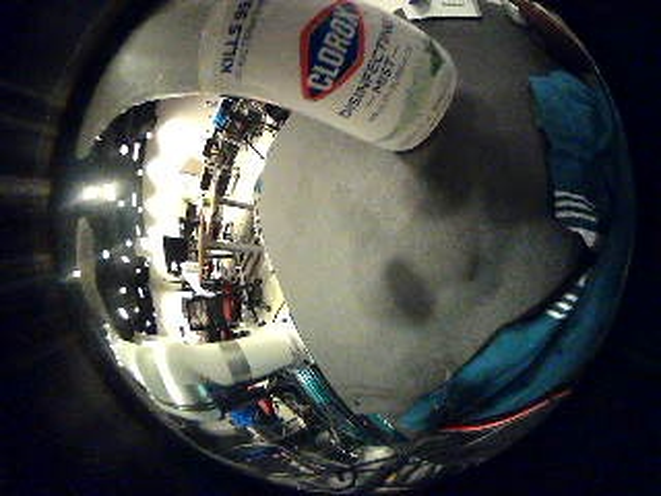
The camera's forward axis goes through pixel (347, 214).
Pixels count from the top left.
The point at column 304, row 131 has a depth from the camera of 28 cm.
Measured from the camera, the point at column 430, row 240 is 12 cm away.
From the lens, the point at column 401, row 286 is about 12 cm away.
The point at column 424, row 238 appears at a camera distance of 12 cm.
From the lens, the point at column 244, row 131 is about 304 cm away.
